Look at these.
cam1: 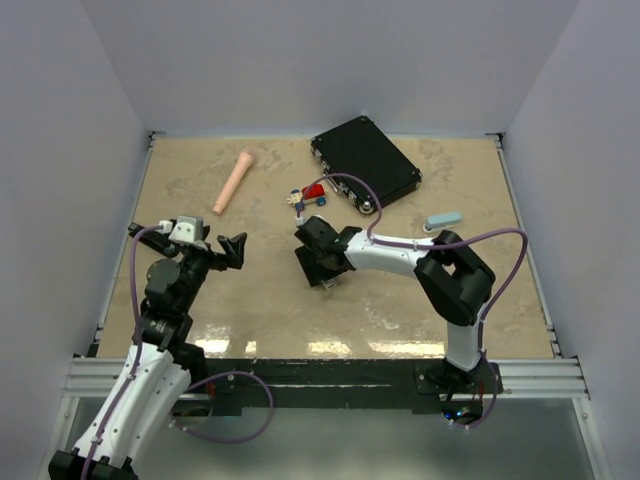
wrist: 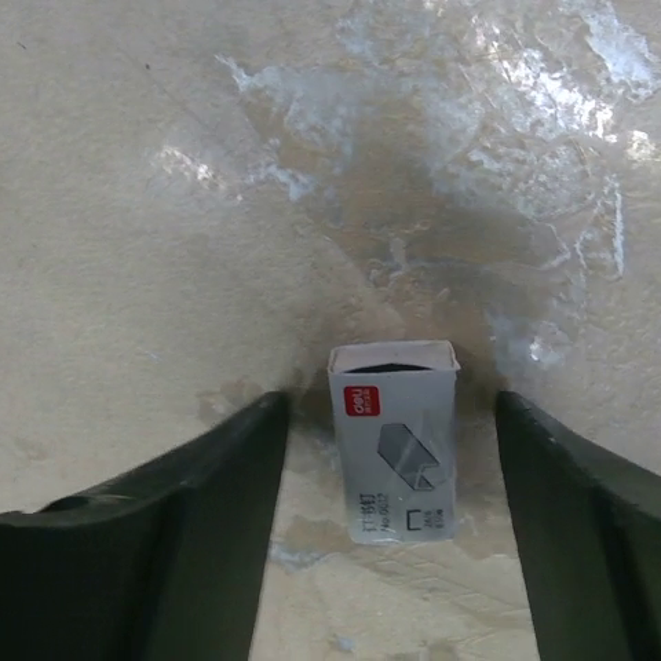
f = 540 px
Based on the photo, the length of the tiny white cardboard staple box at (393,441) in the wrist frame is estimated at 56 mm.
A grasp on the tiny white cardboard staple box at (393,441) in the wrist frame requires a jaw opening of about 30 mm.
